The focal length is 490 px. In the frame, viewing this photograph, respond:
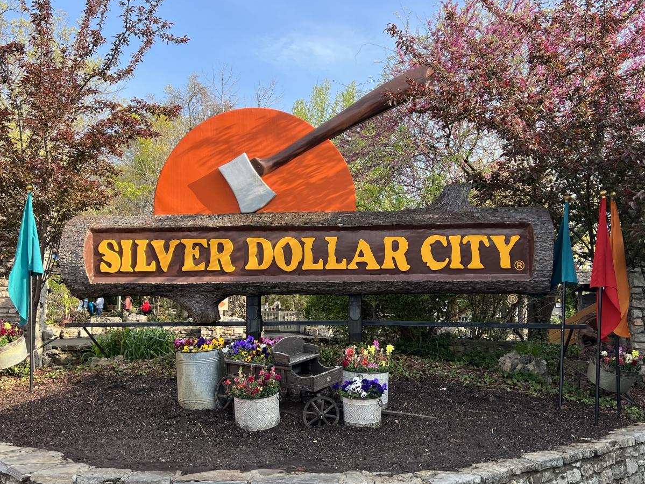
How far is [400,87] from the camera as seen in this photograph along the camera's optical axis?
19.7ft

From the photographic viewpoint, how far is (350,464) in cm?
378

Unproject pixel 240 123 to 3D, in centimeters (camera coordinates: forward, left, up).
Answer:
(612, 103, 148)

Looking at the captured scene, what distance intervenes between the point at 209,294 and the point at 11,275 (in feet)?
7.97

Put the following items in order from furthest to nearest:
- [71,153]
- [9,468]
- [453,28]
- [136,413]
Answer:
1. [453,28]
2. [71,153]
3. [136,413]
4. [9,468]

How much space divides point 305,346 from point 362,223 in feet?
5.01

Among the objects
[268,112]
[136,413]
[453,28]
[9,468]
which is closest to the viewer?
[9,468]

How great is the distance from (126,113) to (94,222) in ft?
8.63

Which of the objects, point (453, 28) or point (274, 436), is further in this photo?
point (453, 28)

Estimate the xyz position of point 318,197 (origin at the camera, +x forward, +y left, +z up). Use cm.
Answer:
(611, 5, 56)

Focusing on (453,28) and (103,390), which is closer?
(103,390)

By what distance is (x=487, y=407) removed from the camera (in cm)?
527

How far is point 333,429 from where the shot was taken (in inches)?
177

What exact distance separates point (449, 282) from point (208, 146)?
3385mm

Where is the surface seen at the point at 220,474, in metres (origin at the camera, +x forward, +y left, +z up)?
(3.63, 0.75, -1.72)

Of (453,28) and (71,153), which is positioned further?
(453,28)

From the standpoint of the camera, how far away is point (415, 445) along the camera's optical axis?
4183 mm

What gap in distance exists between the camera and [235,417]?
467cm

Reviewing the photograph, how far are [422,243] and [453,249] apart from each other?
0.35 m

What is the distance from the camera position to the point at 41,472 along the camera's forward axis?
376 centimetres

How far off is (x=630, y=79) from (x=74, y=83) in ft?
26.9

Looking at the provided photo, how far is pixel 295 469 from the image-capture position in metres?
3.70

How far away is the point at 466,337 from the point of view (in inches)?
329
